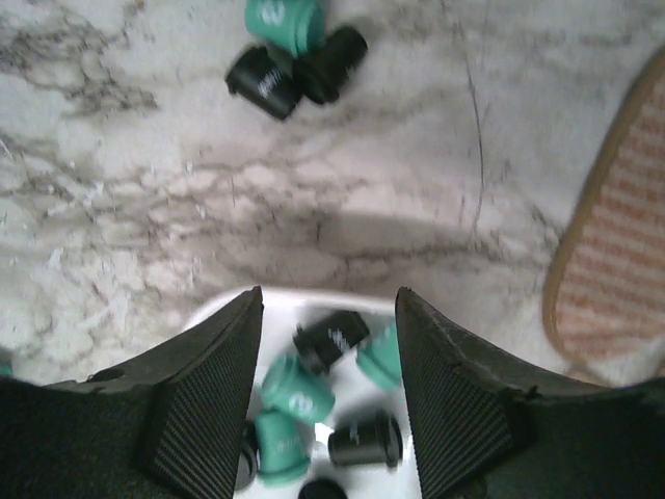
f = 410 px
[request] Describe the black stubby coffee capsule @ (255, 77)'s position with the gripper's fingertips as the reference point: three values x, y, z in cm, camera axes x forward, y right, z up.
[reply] (9.4, -4.2, 12.2)
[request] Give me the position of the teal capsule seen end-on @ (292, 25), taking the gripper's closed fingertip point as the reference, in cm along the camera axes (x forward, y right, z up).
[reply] (8.7, -1.9, 15.0)
